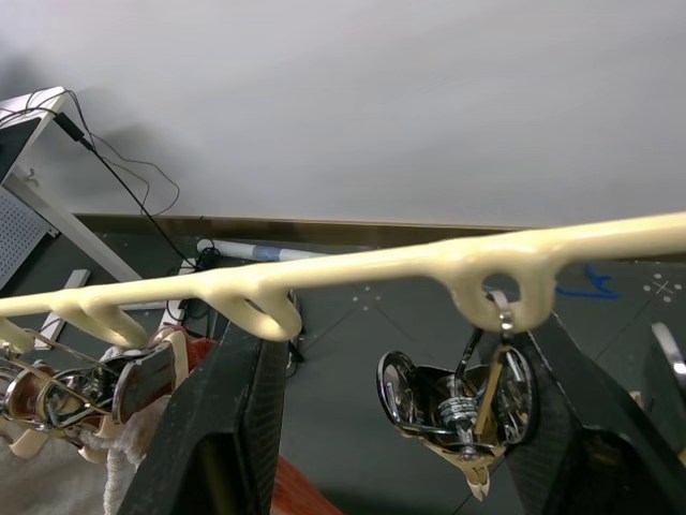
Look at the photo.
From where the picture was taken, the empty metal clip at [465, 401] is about 7.8 centimeters away.
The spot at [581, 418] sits 6.0 centimeters from the camera.
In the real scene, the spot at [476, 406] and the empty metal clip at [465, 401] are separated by 0.2 centimeters, point to point.
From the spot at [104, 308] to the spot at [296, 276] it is 4.0 centimeters.
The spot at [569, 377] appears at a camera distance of 6.6 centimeters.
